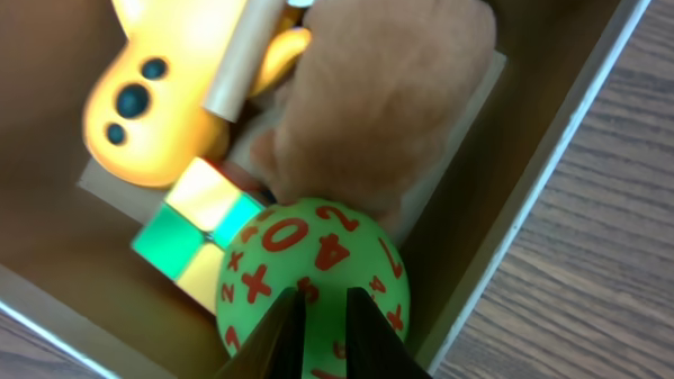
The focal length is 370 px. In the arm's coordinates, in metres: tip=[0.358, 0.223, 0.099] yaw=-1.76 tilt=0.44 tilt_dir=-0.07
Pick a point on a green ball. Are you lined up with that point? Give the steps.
Green ball: pixel (313, 247)
Where the gripper would land: (318, 304)
Error right in the image ~ -0.002 m
Error up in the image ~ 0.013 m
Image right, in the arm's axes = (cos(yaw), sin(yaw)) = (cos(-1.76), sin(-1.76)) = (-0.188, -0.982)
Image up, in the arm's axes = (-sin(yaw), cos(yaw)) = (0.982, -0.188)
Move = error right * image right + error up * image up = -0.002 * (-0.188, -0.982) + 0.013 * (0.982, -0.188) = (0.013, 0.000) m
New position = tip + move = (0.358, 0.223) + (0.013, 0.000) = (0.371, 0.223) m
Length of the move = sqrt(0.013**2 + 0.000**2) = 0.013 m
Lined up (within 0.02 m)? 0.013 < 0.02, so yes
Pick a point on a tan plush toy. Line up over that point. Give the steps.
Tan plush toy: pixel (395, 60)
Where the gripper would land: (318, 304)
Error right in the image ~ 0.022 m
Error up in the image ~ 0.070 m
Image right, in the arm's axes = (cos(yaw), sin(yaw)) = (cos(-1.76), sin(-1.76)) = (-0.188, -0.982)
Image up, in the arm's axes = (-sin(yaw), cos(yaw)) = (0.982, -0.188)
Move = error right * image right + error up * image up = 0.022 * (-0.188, -0.982) + 0.070 * (0.982, -0.188) = (0.065, -0.035) m
New position = tip + move = (0.358, 0.223) + (0.065, -0.035) = (0.423, 0.188) m
Length of the move = sqrt(0.065**2 + (-0.035)**2) = 0.074 m
Lined up to begin with (within 0.02 m)? 0.074 >= 0.02, so no
